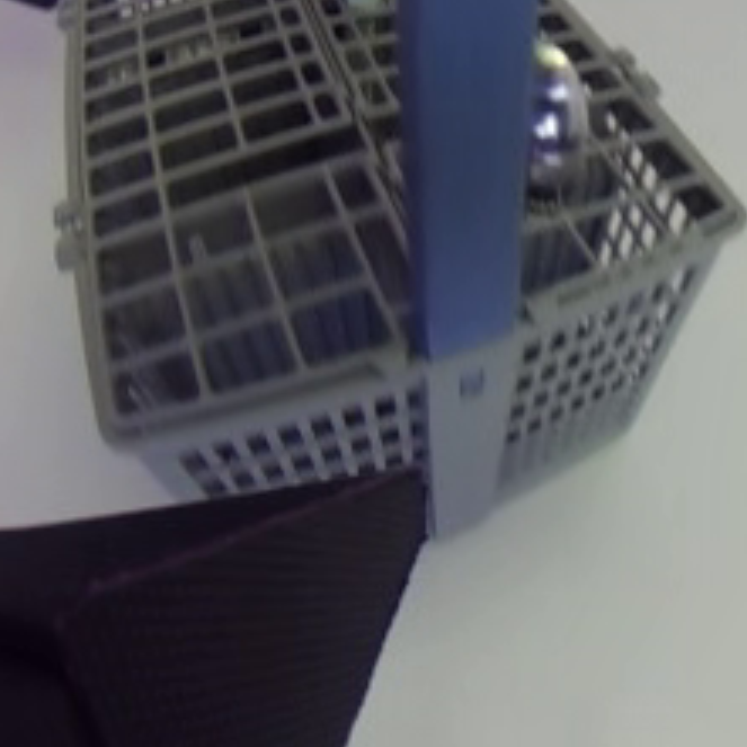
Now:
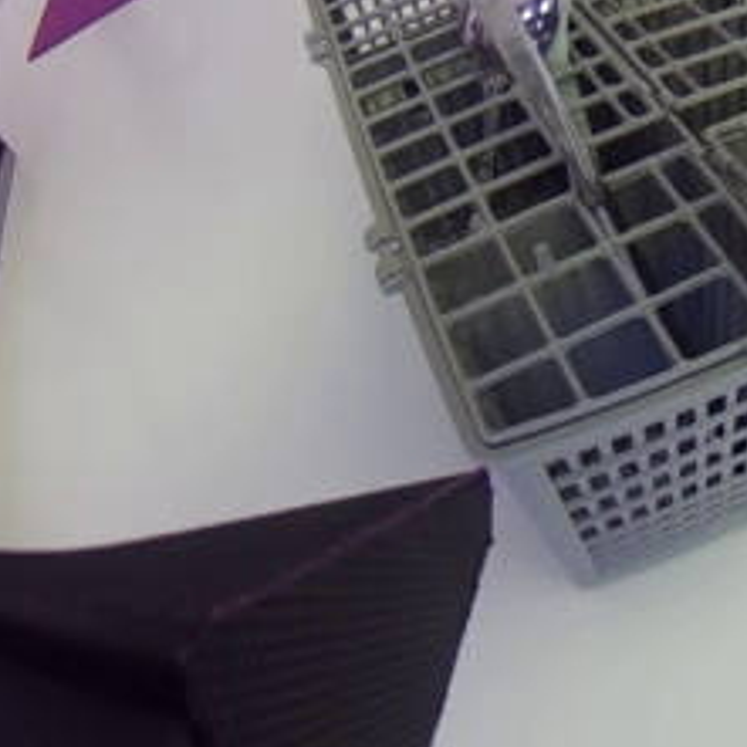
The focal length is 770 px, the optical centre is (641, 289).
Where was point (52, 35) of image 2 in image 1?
out of view
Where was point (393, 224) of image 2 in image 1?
moved
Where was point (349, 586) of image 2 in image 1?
on the gripper
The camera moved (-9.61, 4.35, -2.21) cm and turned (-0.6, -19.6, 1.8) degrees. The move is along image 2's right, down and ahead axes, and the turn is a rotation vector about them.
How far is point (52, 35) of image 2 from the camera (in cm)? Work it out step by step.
Match in image 1: out of view, so can't triangulate
Depth ≈ 52.5 cm
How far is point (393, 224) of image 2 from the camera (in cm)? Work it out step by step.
Match in image 1: it moved, so can't triangulate
Depth ≈ 16.9 cm
